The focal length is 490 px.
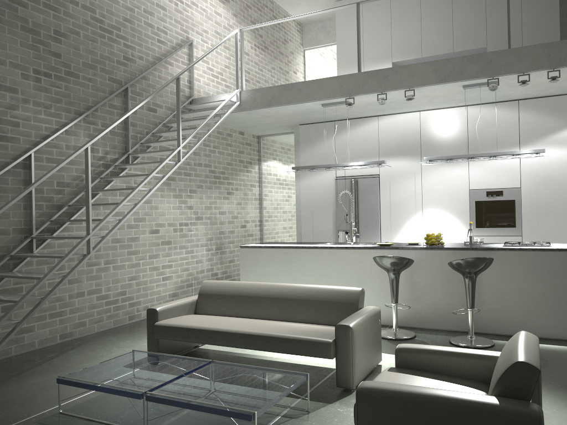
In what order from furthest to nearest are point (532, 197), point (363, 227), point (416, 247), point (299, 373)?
point (363, 227), point (532, 197), point (416, 247), point (299, 373)

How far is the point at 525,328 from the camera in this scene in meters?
5.36

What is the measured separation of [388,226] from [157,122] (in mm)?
3939

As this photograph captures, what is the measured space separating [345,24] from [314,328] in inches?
318

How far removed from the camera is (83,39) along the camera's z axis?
5991 mm

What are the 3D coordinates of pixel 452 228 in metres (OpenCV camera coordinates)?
(2.59, 0.24, 7.51)

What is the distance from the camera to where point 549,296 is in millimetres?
5253

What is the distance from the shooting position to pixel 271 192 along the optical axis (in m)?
9.66

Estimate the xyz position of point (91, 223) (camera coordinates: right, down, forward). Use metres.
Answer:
(-1.91, 0.11, 4.88)

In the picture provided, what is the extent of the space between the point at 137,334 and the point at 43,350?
1.04m

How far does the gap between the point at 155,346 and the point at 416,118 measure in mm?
5295

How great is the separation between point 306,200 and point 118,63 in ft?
12.4

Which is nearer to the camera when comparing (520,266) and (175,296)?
(520,266)

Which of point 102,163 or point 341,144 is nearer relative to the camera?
point 102,163

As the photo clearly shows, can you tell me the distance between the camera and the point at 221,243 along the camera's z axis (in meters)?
8.56

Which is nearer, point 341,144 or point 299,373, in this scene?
point 299,373

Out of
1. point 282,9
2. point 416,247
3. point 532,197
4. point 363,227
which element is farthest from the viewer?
point 282,9

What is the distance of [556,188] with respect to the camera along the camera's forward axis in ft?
22.6

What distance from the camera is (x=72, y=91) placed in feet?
19.1

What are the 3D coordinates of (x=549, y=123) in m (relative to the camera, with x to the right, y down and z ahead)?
(3.74, -1.26, 6.91)

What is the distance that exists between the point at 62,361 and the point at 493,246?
4.82 m

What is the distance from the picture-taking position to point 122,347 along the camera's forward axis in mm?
5352

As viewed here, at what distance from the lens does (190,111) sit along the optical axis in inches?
305
